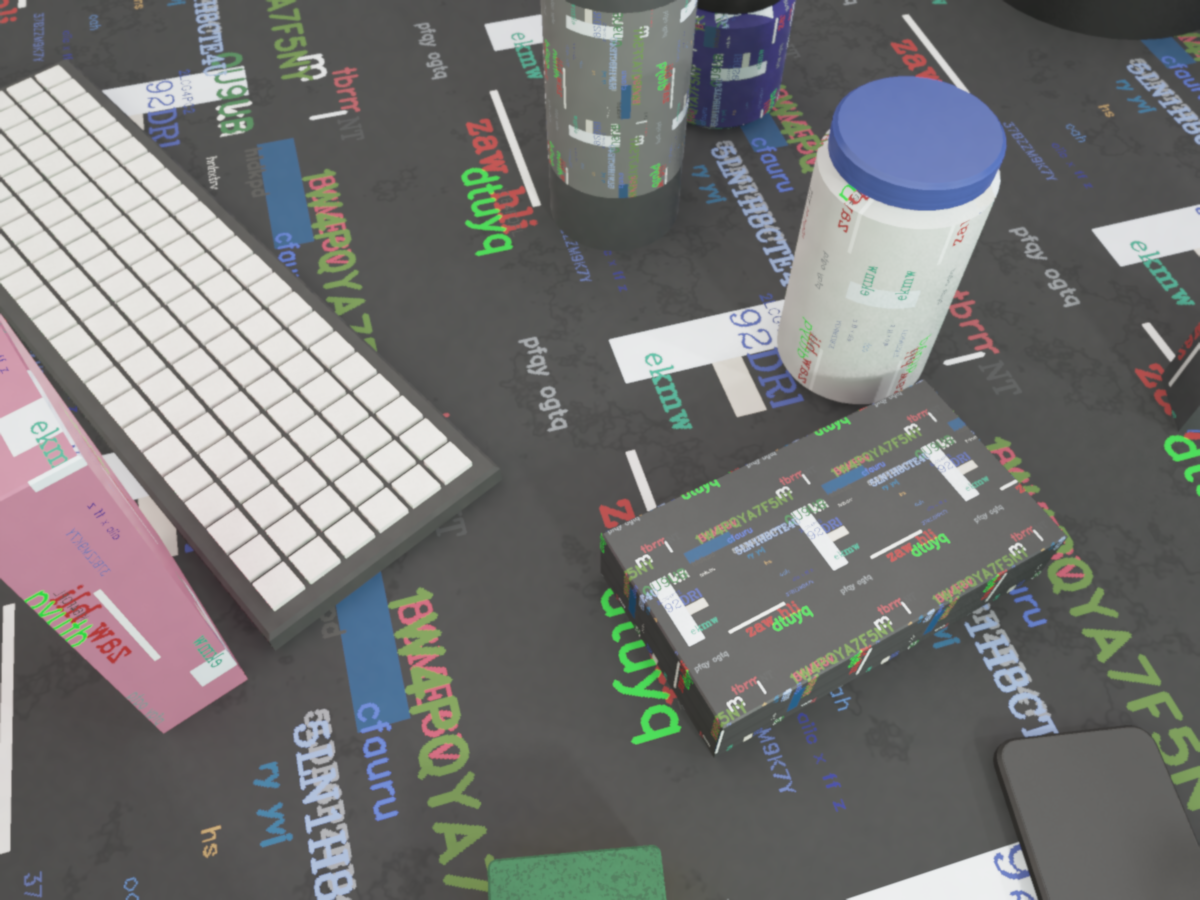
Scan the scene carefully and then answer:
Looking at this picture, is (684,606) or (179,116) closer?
(684,606)

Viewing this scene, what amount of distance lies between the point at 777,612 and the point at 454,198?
0.330m

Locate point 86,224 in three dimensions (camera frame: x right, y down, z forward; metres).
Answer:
(-0.290, -0.127, 0.584)

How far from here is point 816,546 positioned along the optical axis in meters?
0.443

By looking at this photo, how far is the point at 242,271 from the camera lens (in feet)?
1.836

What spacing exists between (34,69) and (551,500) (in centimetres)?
48.3

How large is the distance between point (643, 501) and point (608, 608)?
0.059 m

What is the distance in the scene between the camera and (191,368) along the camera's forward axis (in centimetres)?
52.2

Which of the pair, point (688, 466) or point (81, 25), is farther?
point (81, 25)

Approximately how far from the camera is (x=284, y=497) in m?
0.483

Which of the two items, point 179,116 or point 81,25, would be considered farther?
point 81,25

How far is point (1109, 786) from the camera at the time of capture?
16.36 inches

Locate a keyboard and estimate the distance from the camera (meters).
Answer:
[213, 364], 0.524 meters

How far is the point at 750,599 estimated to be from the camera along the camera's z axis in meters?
0.429

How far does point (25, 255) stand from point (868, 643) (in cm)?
48.8

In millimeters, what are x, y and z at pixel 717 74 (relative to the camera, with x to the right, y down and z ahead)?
(70, -223, 613)

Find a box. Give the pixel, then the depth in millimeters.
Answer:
[823, 561], 439 millimeters

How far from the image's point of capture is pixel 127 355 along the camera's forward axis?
52.8cm

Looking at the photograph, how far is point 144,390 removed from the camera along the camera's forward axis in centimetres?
51.4
